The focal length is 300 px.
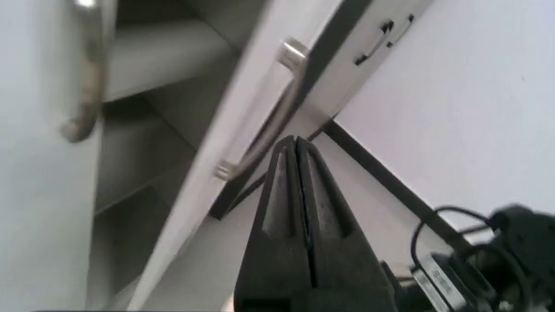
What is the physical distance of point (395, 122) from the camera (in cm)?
110.3

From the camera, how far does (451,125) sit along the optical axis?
40.19 inches

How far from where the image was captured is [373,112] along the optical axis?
1.110m

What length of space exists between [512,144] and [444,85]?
275mm

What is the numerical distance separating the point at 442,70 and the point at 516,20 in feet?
0.687

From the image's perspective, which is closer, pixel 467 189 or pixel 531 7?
pixel 531 7

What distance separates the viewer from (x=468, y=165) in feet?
3.408

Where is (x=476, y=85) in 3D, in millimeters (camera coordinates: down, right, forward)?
(-219, 618, 936)

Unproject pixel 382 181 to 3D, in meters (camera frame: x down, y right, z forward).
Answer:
(0.101, 0.413, 1.187)

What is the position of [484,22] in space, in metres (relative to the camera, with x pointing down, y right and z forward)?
(-0.381, 0.590, 0.863)

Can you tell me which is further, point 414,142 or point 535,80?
point 414,142

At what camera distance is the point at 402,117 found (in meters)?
1.087

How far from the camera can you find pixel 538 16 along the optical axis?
0.794 m

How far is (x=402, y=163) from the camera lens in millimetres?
1143

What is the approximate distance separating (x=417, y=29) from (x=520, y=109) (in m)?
0.390

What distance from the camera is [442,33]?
920 mm

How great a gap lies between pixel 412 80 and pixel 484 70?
199 mm

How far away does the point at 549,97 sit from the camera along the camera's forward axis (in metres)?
0.859

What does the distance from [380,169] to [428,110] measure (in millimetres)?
280

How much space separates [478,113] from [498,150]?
0.136 metres
